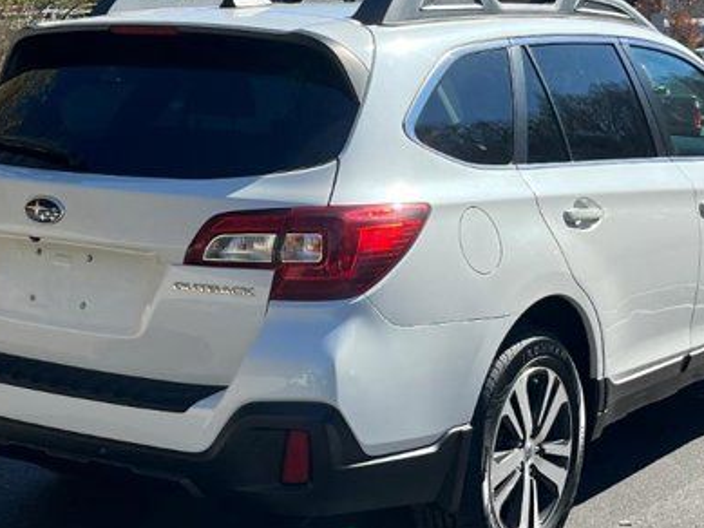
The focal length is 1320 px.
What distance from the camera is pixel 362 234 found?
3.58 meters

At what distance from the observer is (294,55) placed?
12.5ft

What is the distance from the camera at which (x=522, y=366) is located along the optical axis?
413cm

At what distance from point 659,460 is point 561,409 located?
52.7 inches

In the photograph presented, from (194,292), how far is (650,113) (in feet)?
7.82

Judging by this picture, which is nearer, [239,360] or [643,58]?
[239,360]

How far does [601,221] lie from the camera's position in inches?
180

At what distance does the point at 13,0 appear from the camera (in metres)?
22.9

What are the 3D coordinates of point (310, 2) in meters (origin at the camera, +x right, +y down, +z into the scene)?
(-0.15, -0.96, 4.83)

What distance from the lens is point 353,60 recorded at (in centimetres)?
382

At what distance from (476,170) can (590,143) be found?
0.86 metres

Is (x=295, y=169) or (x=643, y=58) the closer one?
(x=295, y=169)

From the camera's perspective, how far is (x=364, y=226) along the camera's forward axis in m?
3.58

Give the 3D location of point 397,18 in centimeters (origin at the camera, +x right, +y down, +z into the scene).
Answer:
(14, -77, 413)

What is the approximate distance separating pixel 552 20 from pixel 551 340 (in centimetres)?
130

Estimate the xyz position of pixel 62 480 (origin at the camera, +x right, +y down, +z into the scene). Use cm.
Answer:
(-113, 85, 515)

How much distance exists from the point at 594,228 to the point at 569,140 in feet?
1.12

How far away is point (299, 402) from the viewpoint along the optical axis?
3.47 m

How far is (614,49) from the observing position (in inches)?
203

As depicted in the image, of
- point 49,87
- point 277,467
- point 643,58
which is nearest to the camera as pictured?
point 277,467

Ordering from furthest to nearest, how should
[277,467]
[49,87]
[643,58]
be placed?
[643,58] → [49,87] → [277,467]

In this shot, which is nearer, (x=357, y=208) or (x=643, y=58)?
(x=357, y=208)

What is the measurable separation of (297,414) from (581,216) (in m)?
1.46
